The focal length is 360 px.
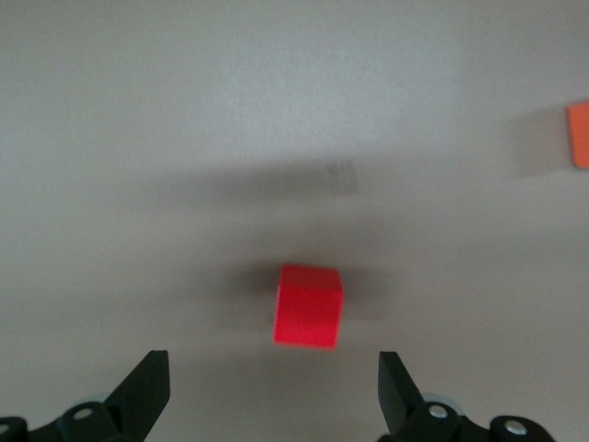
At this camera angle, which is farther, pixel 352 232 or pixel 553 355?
pixel 553 355

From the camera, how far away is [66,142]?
0.934ft

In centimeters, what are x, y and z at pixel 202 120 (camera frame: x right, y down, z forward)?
(-7.5, -8.3, 28.1)

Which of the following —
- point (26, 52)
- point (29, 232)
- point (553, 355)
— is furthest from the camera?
point (553, 355)

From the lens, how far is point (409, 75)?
0.901 ft

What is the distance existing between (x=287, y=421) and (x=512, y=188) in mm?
295

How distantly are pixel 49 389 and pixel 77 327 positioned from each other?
0.074 m

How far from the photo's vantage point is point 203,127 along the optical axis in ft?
0.927

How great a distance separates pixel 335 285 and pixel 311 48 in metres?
0.183

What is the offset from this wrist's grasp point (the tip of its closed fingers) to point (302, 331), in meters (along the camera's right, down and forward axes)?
(0.014, 0.019, 0.105)

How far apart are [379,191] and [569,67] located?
0.172 m

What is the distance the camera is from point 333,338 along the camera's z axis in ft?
0.890

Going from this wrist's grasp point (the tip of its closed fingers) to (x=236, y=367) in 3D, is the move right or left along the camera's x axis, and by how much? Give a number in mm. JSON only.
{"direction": "left", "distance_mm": 47}

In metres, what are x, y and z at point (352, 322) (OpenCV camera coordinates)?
(0.050, 0.088, 0.322)

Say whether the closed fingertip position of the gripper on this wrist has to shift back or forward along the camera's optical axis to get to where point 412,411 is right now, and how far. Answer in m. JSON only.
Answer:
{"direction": "back", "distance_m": 0.052}

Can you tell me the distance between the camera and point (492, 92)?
0.912 ft

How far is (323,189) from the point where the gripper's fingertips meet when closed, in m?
0.162

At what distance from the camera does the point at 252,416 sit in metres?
0.344

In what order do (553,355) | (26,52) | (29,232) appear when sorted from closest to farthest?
(26,52) < (29,232) < (553,355)

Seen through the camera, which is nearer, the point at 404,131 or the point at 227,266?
the point at 404,131

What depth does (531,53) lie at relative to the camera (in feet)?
0.891

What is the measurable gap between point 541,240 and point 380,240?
0.140 m

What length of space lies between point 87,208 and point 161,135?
89mm

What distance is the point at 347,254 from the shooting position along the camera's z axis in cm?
30.8

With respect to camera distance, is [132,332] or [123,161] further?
[132,332]

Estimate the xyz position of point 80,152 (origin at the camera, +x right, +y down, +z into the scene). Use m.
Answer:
(-0.175, -0.059, 0.286)

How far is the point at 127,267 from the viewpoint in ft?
1.012
